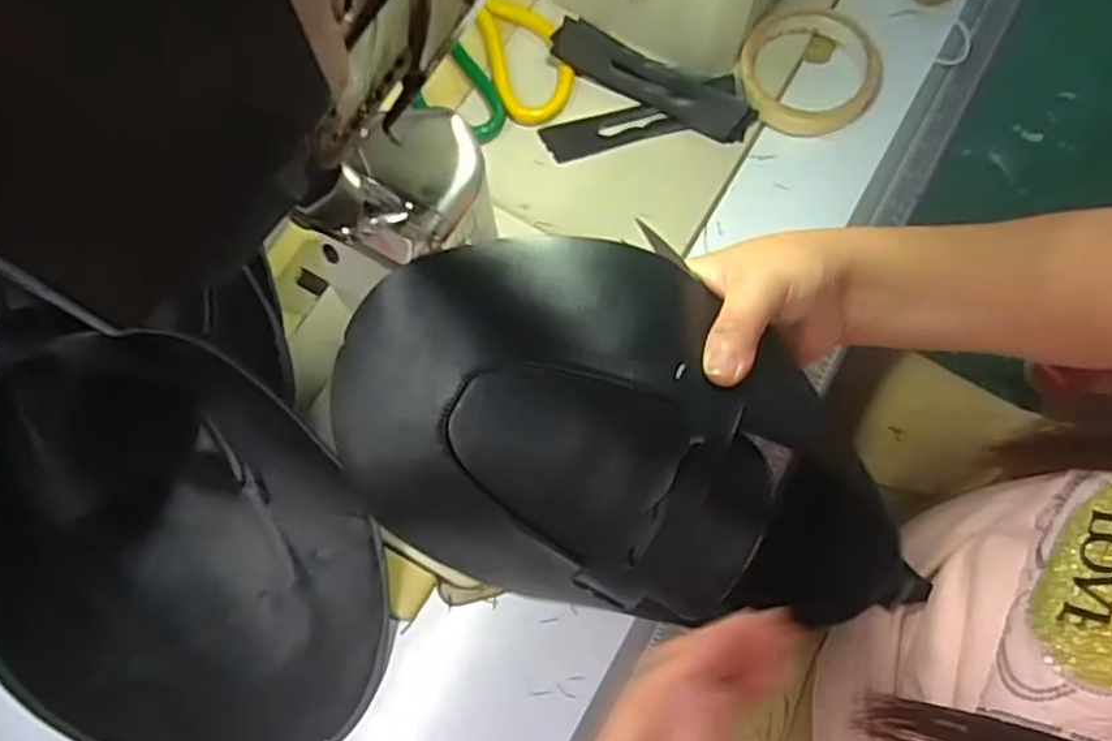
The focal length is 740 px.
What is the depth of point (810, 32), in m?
0.484
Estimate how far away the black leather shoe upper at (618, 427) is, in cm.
30.7
